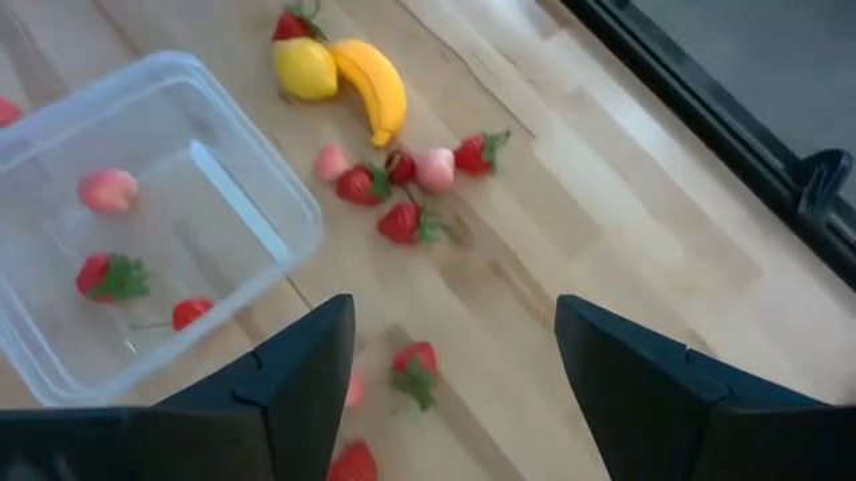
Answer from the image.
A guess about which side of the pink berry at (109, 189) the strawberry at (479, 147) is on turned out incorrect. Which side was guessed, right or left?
left
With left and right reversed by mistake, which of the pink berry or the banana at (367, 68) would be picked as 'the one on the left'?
the banana
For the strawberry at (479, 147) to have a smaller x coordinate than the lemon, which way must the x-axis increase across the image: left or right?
left
